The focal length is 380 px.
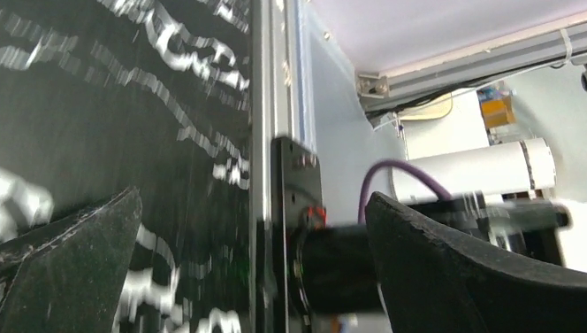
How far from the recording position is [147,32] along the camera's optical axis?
0.611ft

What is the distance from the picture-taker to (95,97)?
0.151m

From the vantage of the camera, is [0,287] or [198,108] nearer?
[0,287]

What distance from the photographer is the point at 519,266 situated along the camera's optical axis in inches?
3.23

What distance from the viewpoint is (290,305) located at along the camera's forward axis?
0.257 meters

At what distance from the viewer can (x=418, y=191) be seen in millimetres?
598

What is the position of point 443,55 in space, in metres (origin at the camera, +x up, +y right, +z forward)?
(0.151, 0.202, 0.535)

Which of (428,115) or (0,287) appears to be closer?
(0,287)

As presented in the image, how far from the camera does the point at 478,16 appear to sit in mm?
468

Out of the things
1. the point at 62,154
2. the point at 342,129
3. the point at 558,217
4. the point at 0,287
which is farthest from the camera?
the point at 342,129

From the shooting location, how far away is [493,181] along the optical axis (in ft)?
1.812

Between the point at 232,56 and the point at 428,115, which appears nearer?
the point at 232,56

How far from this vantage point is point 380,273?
13.6 cm

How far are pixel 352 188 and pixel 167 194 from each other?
285mm

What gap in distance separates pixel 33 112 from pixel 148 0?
95 mm

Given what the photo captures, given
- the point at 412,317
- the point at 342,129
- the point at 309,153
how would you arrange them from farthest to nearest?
the point at 342,129
the point at 309,153
the point at 412,317

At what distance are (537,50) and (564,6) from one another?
51 mm

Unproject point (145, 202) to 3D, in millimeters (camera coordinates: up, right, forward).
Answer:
(-16, -66, 166)

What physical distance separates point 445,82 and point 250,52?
34.1 centimetres

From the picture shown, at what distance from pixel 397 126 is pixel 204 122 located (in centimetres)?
58.0

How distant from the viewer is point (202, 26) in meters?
0.230

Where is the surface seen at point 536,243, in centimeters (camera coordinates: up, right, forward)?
(-3.9, 12.4, 20.9)

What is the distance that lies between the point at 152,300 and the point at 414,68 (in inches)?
19.31
